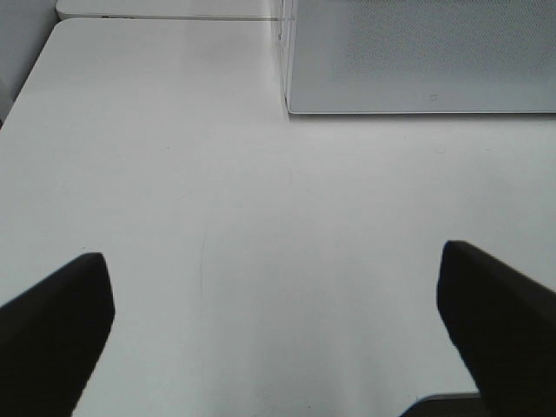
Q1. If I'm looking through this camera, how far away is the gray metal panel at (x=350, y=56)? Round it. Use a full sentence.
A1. Looking through the camera, the gray metal panel at (x=350, y=56) is about 47 cm away.

